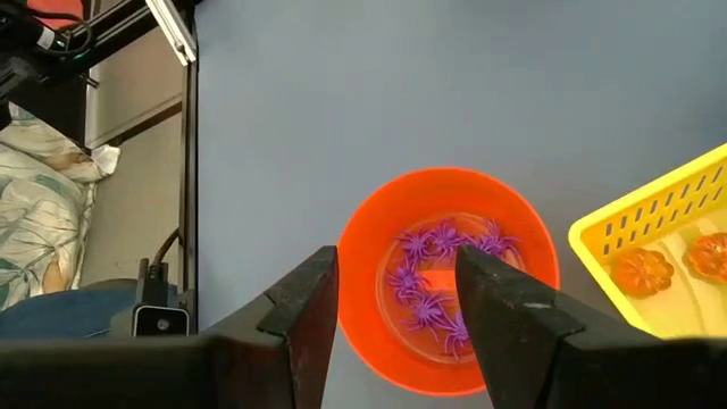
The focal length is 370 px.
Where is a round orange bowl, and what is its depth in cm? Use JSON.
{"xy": [375, 245], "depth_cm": 24.1}
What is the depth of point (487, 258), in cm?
9.1
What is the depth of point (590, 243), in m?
0.173
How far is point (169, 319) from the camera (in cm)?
27.3
